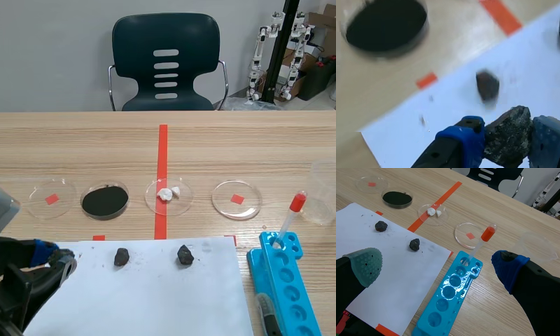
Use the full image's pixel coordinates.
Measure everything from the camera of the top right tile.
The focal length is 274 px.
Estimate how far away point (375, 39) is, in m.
0.258
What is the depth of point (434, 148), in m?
0.109
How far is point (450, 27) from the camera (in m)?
0.267
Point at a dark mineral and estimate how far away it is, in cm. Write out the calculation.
Pixel: (508, 134)
Endpoints: (485, 136), (529, 139)
Apparent span = sqrt((529 - 485)**2 + (139 - 136)**2) = 44 px
Physical span ~ 2.3 cm
Depth = focal length * physical span / apparent span = 274 * 2.3 / 44 = 14.3 cm
